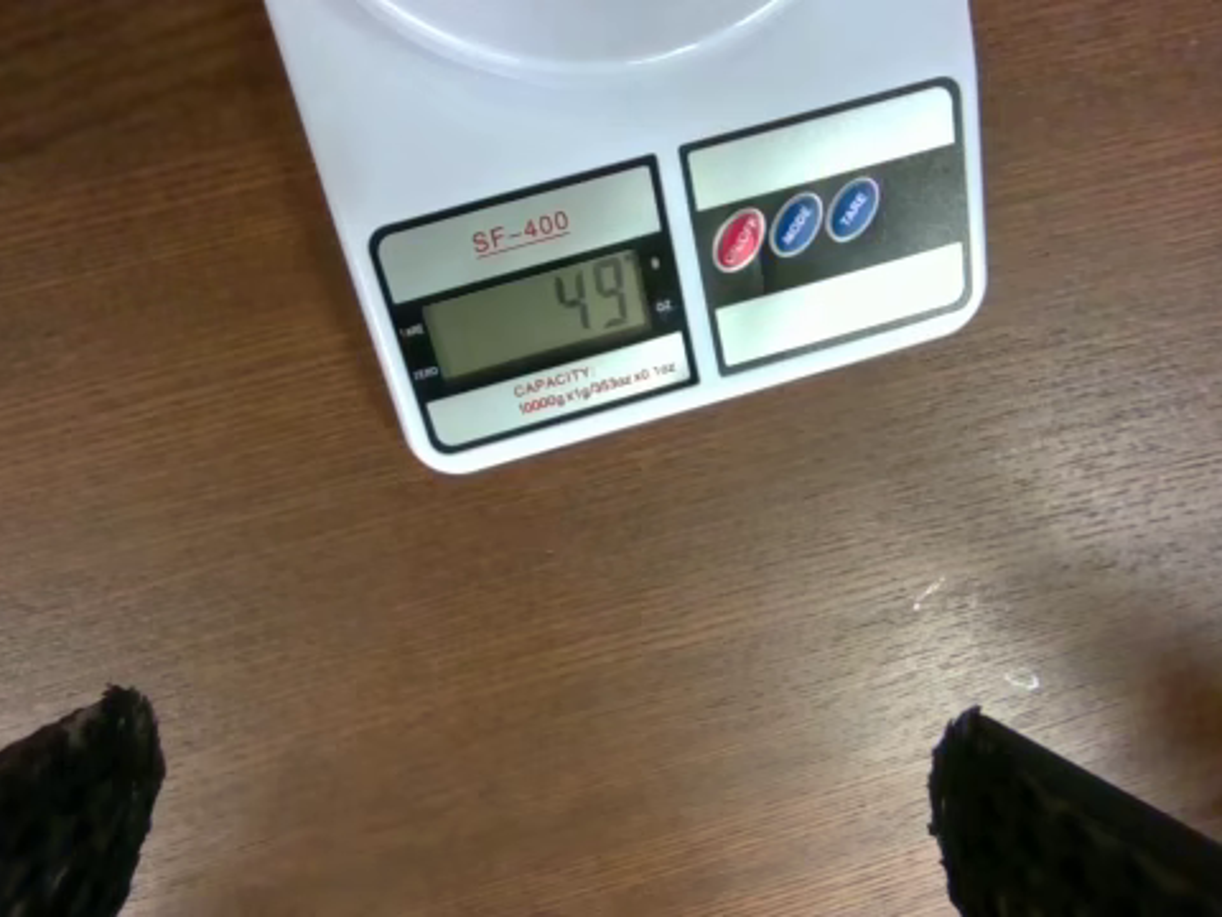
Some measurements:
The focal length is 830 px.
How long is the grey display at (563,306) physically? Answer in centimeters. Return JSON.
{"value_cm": 5.1}

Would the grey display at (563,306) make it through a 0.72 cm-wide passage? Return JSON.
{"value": false}

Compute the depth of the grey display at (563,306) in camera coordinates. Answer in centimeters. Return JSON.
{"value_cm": 19.6}

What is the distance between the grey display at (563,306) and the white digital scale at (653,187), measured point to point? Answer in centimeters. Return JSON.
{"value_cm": 3.4}

